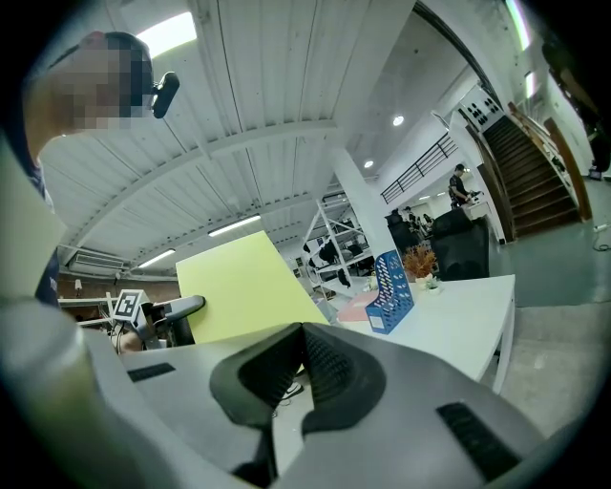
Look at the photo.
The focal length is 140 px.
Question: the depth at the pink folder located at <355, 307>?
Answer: ~81 centimetres

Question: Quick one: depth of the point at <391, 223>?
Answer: ~194 centimetres

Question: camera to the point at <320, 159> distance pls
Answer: ~238 centimetres

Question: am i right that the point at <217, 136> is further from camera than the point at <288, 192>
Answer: No

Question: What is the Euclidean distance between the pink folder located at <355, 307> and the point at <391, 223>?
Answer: ~167 centimetres

